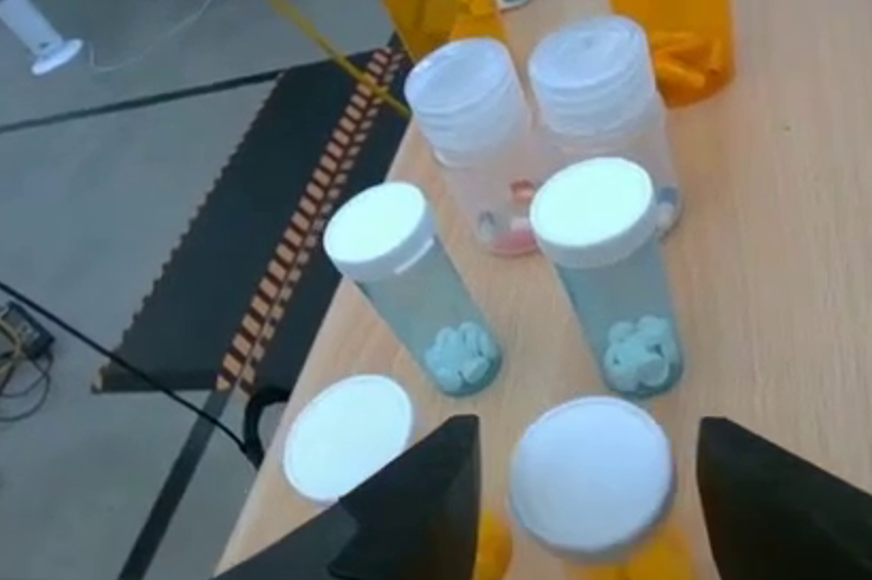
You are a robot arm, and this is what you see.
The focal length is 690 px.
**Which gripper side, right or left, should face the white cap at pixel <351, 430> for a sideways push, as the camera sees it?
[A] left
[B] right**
[A]

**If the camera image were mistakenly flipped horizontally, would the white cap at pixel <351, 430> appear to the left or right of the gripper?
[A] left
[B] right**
[B]

